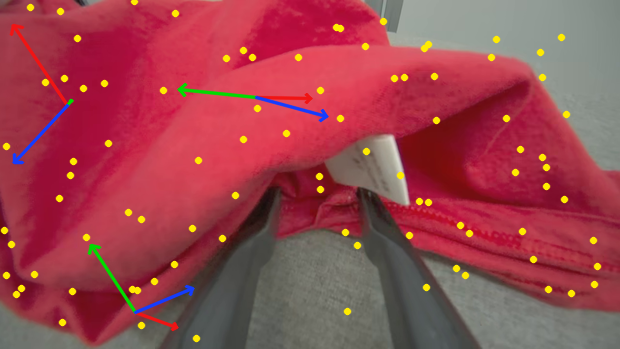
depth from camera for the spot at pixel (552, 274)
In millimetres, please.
90mm
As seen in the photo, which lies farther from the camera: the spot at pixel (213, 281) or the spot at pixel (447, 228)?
The spot at pixel (447, 228)
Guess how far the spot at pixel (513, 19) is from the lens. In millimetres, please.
406mm
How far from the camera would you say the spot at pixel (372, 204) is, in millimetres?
93mm
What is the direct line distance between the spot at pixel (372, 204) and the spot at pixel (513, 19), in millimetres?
544mm
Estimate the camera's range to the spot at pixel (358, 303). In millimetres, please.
96mm
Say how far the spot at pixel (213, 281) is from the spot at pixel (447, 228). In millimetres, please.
91mm
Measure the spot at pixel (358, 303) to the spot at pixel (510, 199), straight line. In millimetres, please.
74mm
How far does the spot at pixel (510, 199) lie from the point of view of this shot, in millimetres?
95mm
